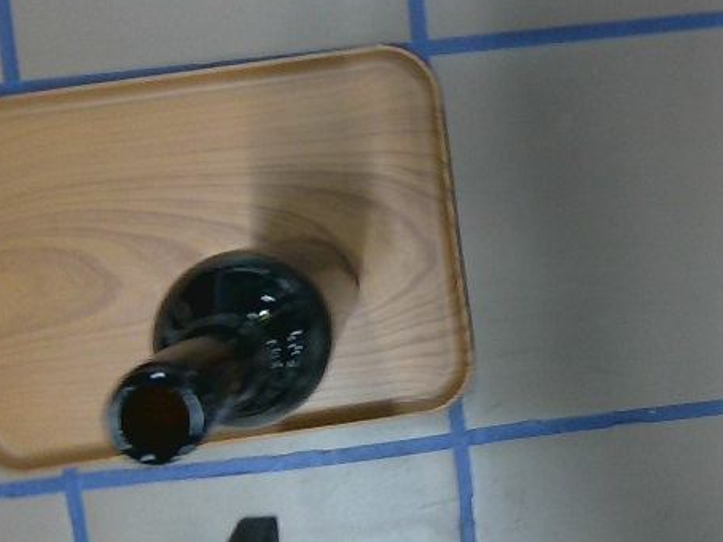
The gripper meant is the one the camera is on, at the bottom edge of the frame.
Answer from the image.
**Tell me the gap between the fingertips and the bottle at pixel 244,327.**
18.8 cm.

